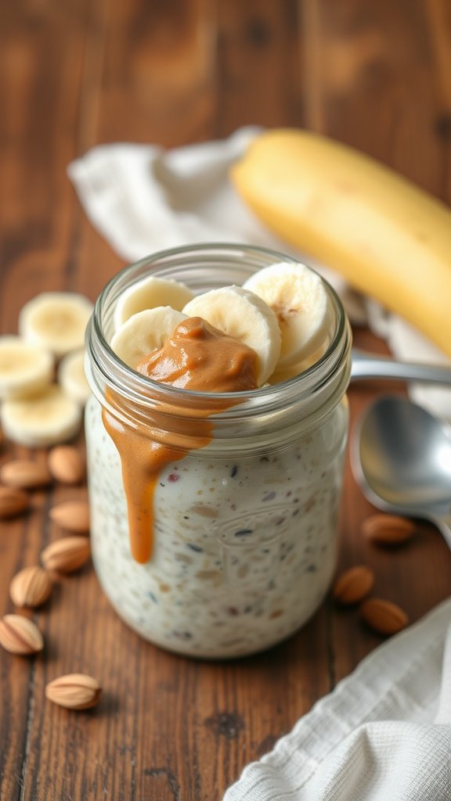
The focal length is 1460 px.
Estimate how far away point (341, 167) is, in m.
0.69
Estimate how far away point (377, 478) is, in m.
0.60
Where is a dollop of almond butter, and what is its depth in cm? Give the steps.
Position in the image: (202, 360)
Opposite edges: (139, 362), (255, 365)
Size in pixels = √((255 − 139)² + (365 − 362)²) = 116 px
Real size ≈ 3.7 cm
Distance from the camera = focal length × real size ÷ size in pixels = 1460 × 3.7 ÷ 116 = 46.6 cm
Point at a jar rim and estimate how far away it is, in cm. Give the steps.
Position in the image: (181, 396)
Opposite edges: (87, 329), (347, 356)
Size in pixels = √((347 − 87)² + (356 − 329)²) = 261 px
Real size ≈ 8.5 cm
Distance from the camera = focal length × real size ÷ size in pixels = 1460 × 8.5 ÷ 261 = 47.5 cm
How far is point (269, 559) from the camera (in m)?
0.50
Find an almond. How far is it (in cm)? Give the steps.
Position in the image: (73, 691)
Opposite edges: (45, 691), (101, 691)
Size in pixels = 101 − 45 = 56 px
Real size ≈ 2.0 cm
Distance from the camera = focal length × real size ÷ size in pixels = 1460 × 2.0 ÷ 56 = 52.1 cm
